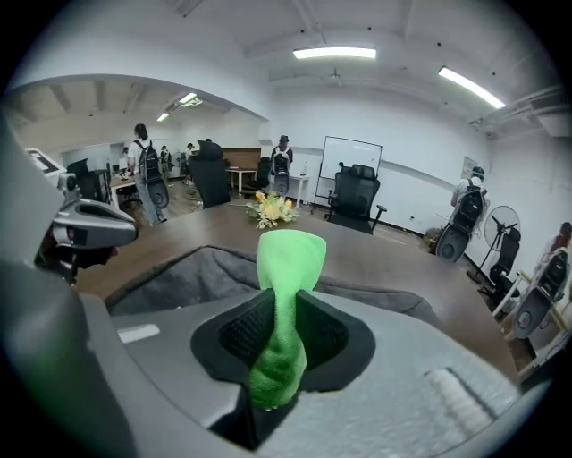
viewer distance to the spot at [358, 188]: 1598 mm.
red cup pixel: Not visible.
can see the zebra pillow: No.
